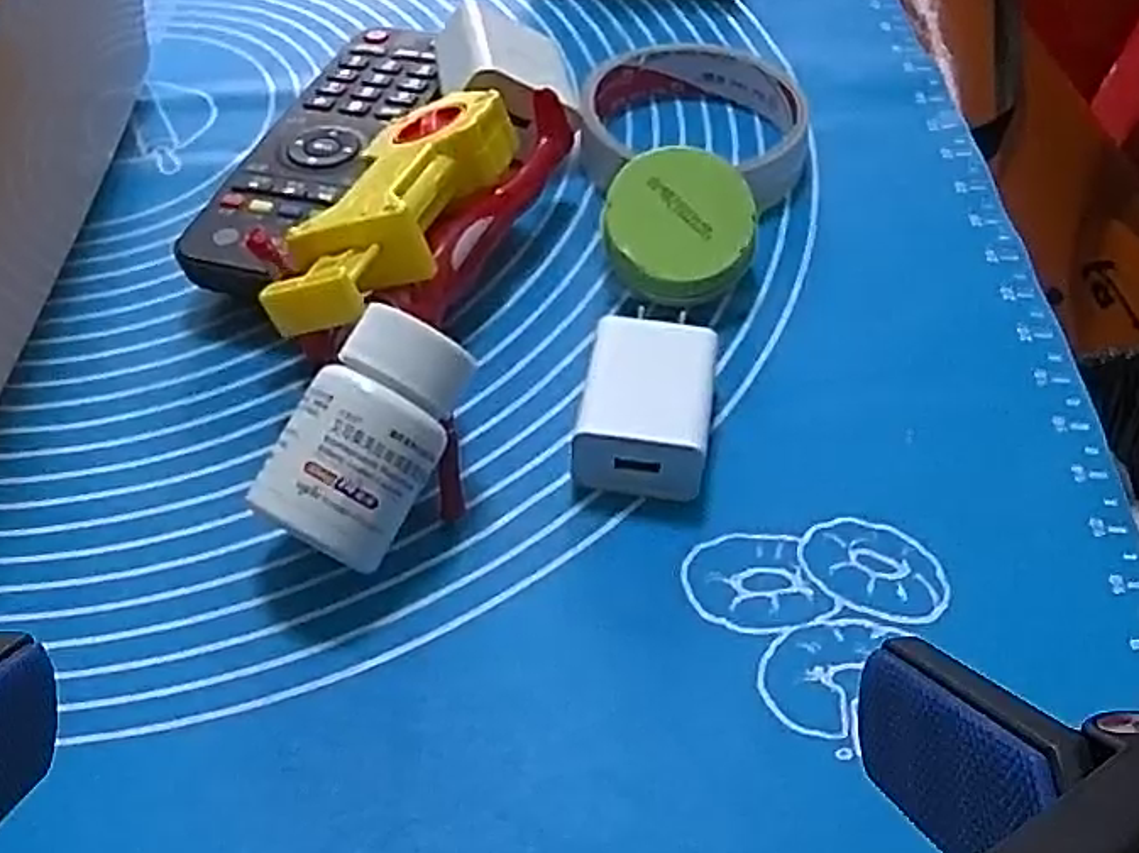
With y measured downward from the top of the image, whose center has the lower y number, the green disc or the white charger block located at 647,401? the green disc
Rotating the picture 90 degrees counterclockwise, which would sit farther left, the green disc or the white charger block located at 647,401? the green disc
